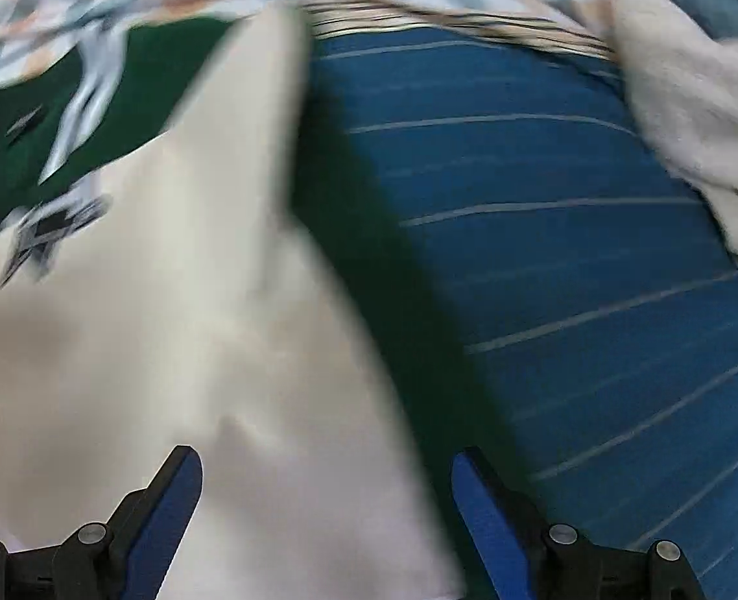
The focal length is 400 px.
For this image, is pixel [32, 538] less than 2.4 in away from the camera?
No.

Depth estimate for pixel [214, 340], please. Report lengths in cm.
16.6 cm.

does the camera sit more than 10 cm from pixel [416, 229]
Yes.

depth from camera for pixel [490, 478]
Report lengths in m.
0.093 m.

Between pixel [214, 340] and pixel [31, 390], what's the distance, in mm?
107 mm.

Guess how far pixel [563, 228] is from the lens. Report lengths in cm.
21.2 cm.

